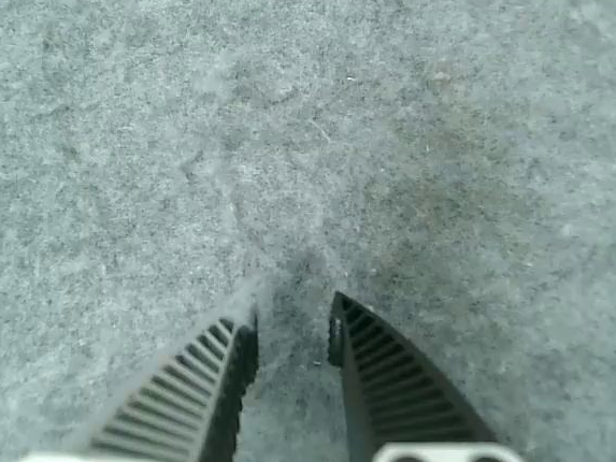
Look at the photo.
1. distance camera the spot at pixel [400, 456]
(in inches) Tell me briefly.
Maybe 3.0 inches.
2. Find the real distance, not the image one, between the spot at pixel [92, 254] and the spot at pixel [400, 456]. (in inches) Answer in a sentence.
That's roughly 5.0 inches.
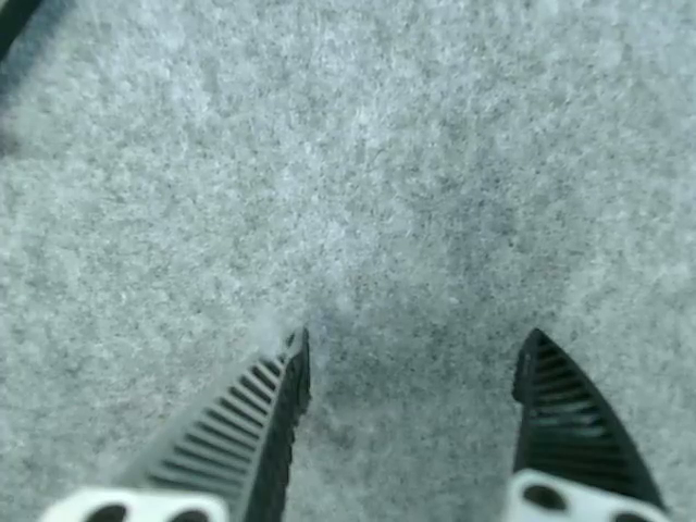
3. distance camera the spot at pixel [474, 282]
(in inches) Tell me briefly.
Maybe 6.0 inches.
4. Find the real distance, not the image one, between the spot at pixel [59, 115] and the spot at pixel [474, 282]. (in inches) Answer in a sentence.
That's roughly 4.9 inches.
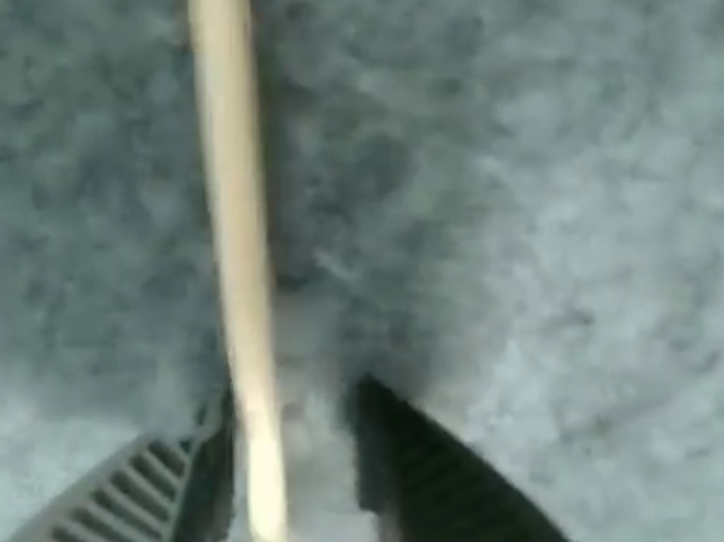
5. distance camera the spot at pixel [137, 251]
(in inches) Tell me briefly.
Maybe 4.4 inches.
6. Find the real distance, not the image one, between the spot at pixel [627, 139] and the spot at pixel [169, 208]. (in inches) Answer in a sentence.
That's roughly 2.4 inches.
